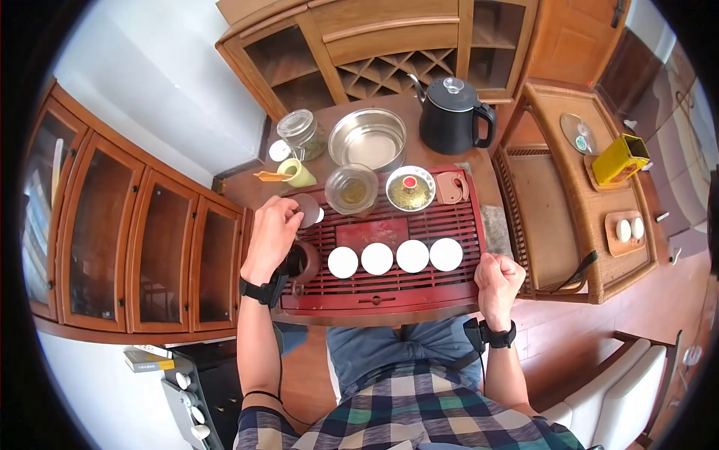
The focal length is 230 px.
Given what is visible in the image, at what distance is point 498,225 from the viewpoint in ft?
1.399

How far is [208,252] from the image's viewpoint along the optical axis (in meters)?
1.125

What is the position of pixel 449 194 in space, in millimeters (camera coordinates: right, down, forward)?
(144, -54, 426)

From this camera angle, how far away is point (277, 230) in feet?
1.082

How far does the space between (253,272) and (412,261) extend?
24.9 cm

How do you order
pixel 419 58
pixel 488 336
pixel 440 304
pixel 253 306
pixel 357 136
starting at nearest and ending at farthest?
pixel 253 306
pixel 488 336
pixel 440 304
pixel 357 136
pixel 419 58

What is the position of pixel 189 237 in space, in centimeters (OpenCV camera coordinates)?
(-82.6, 6.8, 78.8)

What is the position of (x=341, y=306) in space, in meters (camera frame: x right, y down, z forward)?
(-0.062, 0.158, 0.410)

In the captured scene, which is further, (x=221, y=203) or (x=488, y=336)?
(x=221, y=203)

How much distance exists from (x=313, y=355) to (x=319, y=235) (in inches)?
35.16

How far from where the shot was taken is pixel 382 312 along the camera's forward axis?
15.70 inches

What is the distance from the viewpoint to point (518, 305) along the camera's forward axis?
3.059 feet

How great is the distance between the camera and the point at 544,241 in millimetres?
778

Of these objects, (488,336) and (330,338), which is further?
(330,338)

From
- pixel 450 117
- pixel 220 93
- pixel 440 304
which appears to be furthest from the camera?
pixel 220 93

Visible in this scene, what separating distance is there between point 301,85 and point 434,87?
1.229 m

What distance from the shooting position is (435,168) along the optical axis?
44.9 cm

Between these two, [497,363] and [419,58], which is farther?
[419,58]

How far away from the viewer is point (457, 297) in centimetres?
38.8

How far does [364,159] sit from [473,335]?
0.427 m

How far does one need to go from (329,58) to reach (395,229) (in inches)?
33.01

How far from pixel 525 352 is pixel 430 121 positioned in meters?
1.105

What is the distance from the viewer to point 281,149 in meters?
0.568
